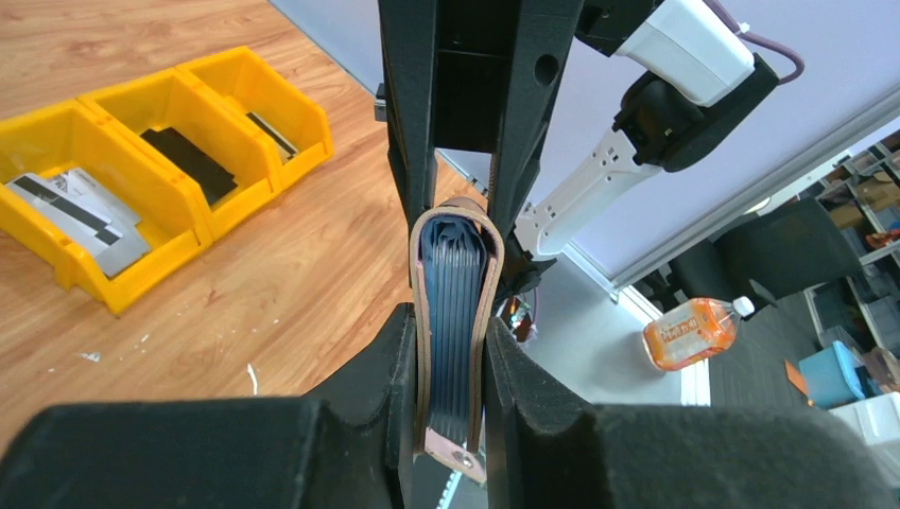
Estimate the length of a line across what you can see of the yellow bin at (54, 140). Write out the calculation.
True size ≈ 12.8 cm
Opposite edges: (49, 262), (130, 146)
Apparent size = √((130 - 49)² + (262 - 146)²) = 141 px
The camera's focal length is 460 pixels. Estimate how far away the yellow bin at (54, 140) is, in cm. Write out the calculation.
Distance = focal length × true size / apparent size = 460 × 12.8 / 141 = 41.8 cm
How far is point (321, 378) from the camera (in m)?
0.511
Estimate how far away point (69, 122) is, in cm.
44.5
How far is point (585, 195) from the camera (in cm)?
54.1
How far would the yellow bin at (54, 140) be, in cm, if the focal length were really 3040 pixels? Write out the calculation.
Distance = focal length × true size / apparent size = 3040 × 12.8 / 141 = 276.0 cm
